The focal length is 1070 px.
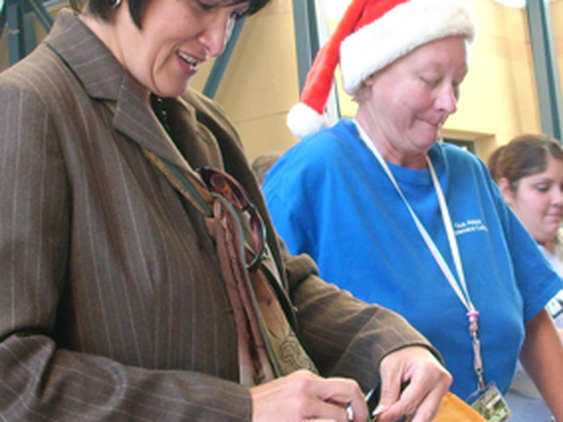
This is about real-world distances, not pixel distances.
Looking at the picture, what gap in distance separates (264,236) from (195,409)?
335 mm

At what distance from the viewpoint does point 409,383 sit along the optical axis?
1.27m

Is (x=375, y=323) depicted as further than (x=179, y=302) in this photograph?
Yes

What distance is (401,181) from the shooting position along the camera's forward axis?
201 cm

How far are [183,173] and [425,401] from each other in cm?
39

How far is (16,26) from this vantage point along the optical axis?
1281cm

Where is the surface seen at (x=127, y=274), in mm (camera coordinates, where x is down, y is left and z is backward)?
(64, 157, -1110)

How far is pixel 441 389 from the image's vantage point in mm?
1276

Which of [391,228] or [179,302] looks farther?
[391,228]

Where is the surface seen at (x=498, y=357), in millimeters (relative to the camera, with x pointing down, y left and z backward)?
(263, -391, -1932)

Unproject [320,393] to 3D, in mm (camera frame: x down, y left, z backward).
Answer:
(183, -39, -1090)

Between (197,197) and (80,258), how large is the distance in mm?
174

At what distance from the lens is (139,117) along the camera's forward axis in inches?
46.8

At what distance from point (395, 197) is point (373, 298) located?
222 millimetres

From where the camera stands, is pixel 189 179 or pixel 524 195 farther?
pixel 524 195

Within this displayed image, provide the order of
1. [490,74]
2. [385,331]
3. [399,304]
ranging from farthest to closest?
[490,74]
[399,304]
[385,331]

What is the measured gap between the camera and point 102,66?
120 centimetres

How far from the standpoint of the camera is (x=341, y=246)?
1.87 meters

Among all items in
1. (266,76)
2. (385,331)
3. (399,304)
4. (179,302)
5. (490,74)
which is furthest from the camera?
(490,74)

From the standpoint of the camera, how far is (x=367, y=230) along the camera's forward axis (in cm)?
189

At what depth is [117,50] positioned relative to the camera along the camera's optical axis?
4.02 ft

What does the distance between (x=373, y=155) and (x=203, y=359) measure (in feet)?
3.07

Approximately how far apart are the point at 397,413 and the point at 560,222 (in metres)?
2.25
